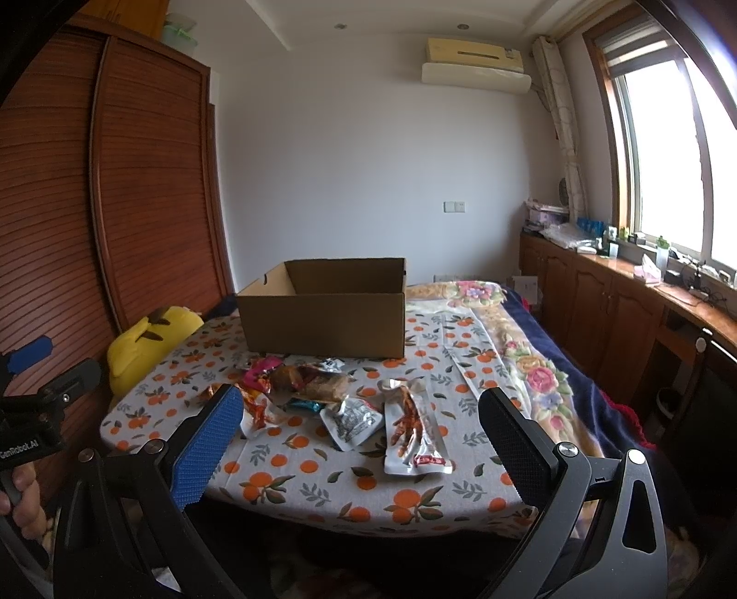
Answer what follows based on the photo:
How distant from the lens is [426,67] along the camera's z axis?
1.433 meters

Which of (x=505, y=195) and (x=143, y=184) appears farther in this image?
(x=505, y=195)

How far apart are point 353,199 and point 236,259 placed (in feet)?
3.878

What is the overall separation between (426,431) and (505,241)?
87.55 inches

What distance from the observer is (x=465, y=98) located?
1697 mm

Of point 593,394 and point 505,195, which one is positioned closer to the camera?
point 593,394

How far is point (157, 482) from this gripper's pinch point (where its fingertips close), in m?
0.098

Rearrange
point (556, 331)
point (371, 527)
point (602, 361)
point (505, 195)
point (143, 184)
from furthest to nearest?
point (505, 195), point (556, 331), point (602, 361), point (143, 184), point (371, 527)

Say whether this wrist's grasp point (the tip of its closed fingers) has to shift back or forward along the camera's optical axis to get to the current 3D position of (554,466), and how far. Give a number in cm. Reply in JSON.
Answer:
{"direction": "back", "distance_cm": 7.3}

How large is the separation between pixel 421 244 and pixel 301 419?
203.2cm

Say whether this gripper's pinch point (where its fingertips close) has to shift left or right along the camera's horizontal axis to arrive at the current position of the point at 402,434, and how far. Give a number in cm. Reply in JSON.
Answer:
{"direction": "right", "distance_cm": 4.8}

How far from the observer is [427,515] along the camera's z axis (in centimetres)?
21.8

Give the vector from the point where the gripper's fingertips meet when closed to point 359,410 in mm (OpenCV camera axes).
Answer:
(-3, 99, 218)

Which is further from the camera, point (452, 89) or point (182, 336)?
point (452, 89)

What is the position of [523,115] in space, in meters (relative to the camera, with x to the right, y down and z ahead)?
(1.348, -1.577, 1.671)

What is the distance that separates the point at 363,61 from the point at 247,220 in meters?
1.677

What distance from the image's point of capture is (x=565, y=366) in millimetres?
767

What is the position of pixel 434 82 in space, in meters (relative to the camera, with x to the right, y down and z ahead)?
(0.568, -1.726, 1.637)

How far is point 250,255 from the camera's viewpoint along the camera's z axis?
2354 millimetres

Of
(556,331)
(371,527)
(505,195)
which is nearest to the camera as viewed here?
(371,527)

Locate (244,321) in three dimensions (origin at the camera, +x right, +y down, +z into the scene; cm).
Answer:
(-22.0, 3.1, 50.2)

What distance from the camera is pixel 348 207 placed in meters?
2.141

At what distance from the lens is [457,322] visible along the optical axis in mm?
590

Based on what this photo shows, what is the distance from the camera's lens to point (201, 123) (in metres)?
1.031

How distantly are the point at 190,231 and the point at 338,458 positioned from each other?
3.970 ft

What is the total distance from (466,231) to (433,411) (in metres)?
2.062

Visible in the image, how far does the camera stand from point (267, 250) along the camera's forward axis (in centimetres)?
232.8
